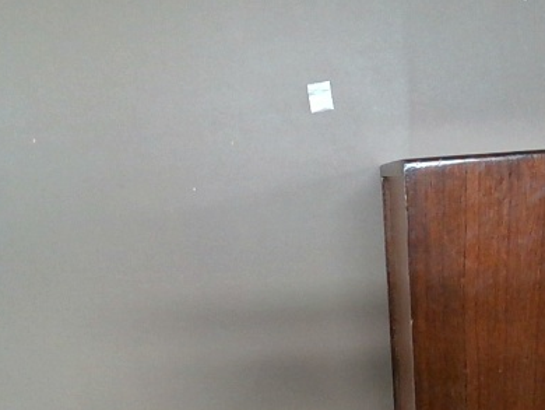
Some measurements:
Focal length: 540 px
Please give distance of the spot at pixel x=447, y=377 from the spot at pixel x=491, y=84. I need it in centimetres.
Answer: around 32.6 cm
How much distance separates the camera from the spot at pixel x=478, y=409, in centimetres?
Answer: around 36.6 cm
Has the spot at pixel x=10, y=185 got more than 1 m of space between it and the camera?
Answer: nope
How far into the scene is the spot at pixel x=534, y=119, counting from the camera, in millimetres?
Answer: around 552 mm
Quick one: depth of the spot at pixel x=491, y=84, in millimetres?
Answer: around 555 mm
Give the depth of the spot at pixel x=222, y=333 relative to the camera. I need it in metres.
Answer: around 0.599 m
